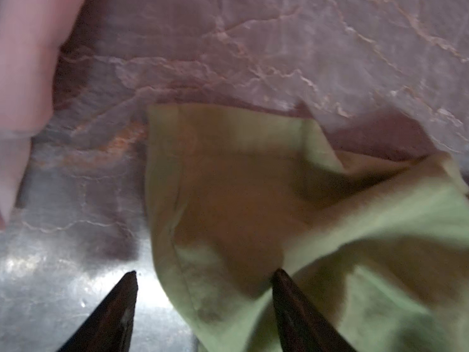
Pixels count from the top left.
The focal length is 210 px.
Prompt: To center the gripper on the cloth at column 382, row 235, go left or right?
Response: My answer: right.

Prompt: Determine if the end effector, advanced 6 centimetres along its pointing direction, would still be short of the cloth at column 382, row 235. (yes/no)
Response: No

